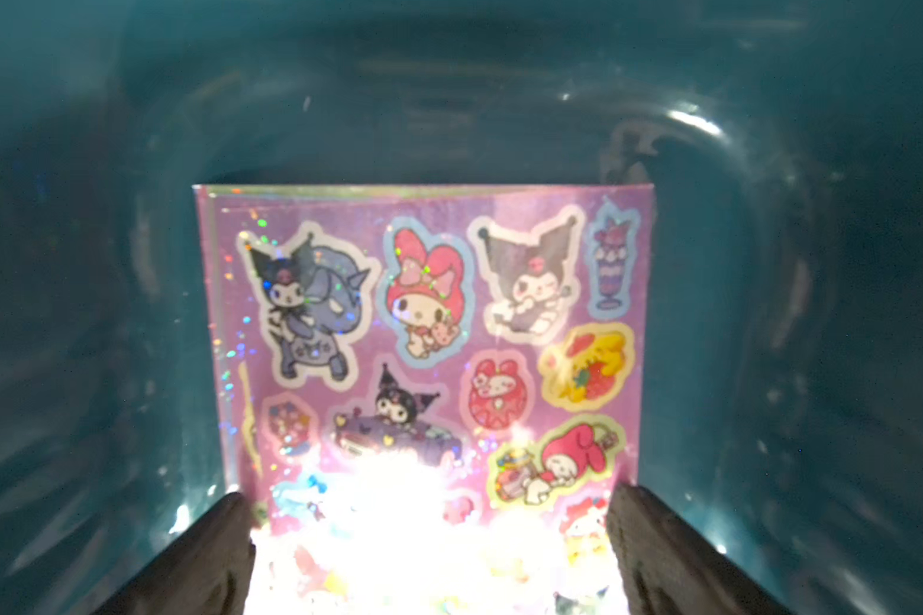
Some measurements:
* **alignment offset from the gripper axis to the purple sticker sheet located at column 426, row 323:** left 0.002 metres and up 0.046 metres
